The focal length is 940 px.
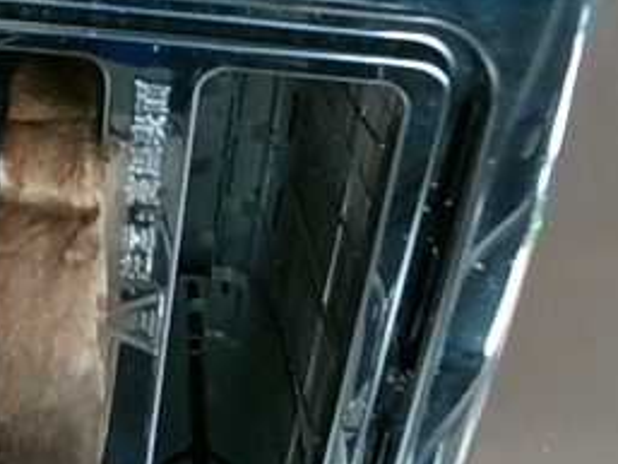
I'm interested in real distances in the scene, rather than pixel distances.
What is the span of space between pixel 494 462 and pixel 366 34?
350 millimetres

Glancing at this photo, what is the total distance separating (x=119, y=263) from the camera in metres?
0.169

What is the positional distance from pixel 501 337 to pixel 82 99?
96 millimetres

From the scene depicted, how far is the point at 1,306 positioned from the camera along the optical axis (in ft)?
0.450

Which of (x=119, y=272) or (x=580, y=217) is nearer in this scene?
(x=119, y=272)

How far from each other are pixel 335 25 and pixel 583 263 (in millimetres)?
286

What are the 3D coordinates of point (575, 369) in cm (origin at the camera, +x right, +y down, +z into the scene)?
(11.5, 5.9, 44.3)

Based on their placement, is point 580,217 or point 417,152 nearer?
point 417,152

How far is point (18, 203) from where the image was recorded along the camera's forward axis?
0.151m

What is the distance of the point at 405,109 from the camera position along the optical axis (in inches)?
6.50

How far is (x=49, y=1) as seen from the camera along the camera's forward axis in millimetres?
143

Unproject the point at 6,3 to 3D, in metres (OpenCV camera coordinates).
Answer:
(-0.048, -0.037, 0.142)

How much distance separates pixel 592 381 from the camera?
17.62 inches

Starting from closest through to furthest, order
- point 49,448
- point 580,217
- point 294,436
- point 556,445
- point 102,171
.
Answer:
point 49,448 < point 102,171 < point 294,436 < point 580,217 < point 556,445

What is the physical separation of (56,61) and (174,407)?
113mm

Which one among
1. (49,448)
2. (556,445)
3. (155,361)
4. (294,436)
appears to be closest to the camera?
(49,448)

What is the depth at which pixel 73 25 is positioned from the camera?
0.146m

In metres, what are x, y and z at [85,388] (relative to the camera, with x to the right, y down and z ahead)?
(-0.034, 0.024, 0.139)

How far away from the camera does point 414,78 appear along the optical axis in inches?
6.34

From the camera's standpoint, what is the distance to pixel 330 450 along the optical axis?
0.680 feet

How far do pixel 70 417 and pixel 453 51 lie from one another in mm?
86

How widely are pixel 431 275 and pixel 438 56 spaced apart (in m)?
0.045

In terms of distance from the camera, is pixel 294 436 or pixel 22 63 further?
pixel 294 436
